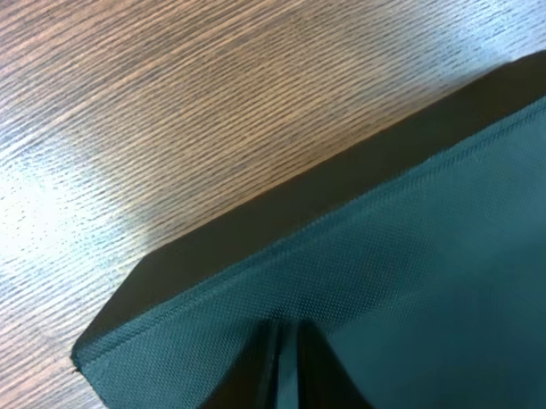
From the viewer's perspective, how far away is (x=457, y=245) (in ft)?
0.302

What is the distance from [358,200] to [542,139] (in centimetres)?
5.0

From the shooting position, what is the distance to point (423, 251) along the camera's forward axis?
0.091 metres

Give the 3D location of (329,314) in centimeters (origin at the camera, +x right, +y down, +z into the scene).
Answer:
(1.4, 2.8, 9.2)

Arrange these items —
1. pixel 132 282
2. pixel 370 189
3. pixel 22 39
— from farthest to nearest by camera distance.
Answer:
pixel 22 39 > pixel 132 282 > pixel 370 189

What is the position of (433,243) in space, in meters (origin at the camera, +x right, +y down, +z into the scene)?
(0.041, 0.010, 0.091)

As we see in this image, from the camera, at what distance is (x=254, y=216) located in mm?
130

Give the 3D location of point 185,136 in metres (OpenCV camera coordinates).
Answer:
(-0.038, -0.030, 0.163)

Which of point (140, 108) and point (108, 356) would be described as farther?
point (140, 108)

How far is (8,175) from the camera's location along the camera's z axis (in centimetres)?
15.9

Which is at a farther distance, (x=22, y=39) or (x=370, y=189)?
(x=22, y=39)

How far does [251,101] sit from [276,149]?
0.024 metres

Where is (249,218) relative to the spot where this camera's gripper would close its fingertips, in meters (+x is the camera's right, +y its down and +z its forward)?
(-0.012, -0.029, 0.036)

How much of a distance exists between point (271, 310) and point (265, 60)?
11.3cm

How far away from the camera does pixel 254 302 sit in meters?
0.091

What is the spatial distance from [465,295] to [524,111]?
0.049 meters

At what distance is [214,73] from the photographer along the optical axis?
0.160 meters

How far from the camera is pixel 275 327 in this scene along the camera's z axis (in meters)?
0.087

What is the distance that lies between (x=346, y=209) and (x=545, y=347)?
7.4 centimetres

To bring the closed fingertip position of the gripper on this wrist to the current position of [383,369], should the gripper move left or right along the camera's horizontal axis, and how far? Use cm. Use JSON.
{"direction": "right", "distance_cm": 2.6}

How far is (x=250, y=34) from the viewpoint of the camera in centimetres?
15.8

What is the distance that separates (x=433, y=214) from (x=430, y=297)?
0.022 m

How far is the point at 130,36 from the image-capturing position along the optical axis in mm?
154

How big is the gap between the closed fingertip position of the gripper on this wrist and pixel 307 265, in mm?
21

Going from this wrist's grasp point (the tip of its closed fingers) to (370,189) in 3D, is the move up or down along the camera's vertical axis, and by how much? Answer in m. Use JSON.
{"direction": "up", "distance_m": 0.038}

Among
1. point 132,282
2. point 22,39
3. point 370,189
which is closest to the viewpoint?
point 370,189

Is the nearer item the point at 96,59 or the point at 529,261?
the point at 529,261
